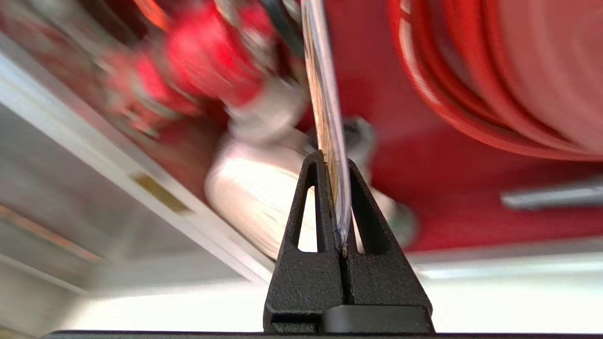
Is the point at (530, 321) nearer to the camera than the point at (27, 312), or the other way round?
the point at (530, 321)

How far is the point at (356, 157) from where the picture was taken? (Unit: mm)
421 millimetres

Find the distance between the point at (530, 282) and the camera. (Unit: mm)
399 millimetres

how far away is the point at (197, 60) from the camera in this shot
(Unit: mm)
316 millimetres

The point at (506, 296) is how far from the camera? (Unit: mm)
404 millimetres

